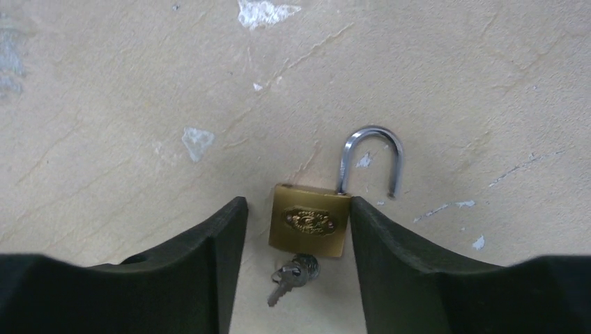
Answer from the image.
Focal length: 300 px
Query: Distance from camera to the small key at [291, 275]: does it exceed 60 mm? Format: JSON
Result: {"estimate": true}
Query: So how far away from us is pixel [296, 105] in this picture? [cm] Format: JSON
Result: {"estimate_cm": 14.9}
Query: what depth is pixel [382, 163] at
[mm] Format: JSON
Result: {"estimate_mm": 149}
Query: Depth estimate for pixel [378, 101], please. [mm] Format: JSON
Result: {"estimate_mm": 145}
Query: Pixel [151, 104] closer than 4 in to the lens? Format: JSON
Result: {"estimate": false}
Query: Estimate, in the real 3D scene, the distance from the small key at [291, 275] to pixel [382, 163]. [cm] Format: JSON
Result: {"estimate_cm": 7.1}
